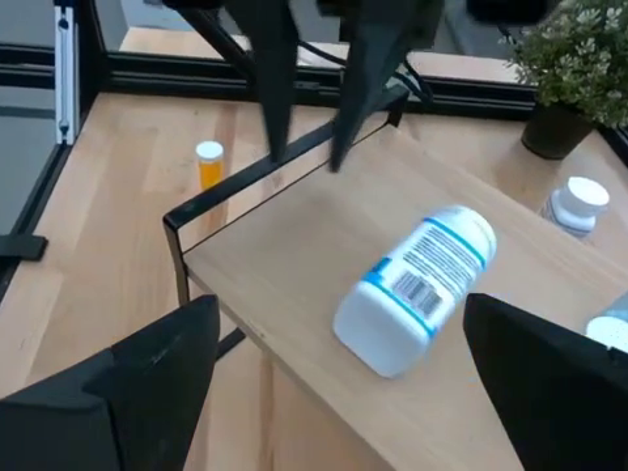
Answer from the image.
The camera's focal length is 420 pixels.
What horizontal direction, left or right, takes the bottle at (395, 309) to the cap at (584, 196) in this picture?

right

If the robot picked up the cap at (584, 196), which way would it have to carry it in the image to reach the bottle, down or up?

down

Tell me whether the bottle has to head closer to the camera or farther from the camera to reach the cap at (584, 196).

farther

